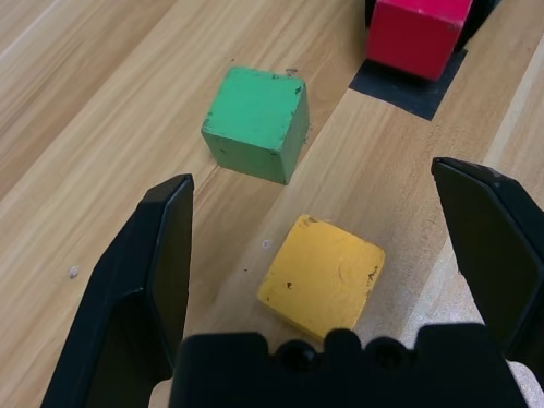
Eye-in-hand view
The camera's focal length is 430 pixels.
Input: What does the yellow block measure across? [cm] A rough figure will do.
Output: about 4 cm
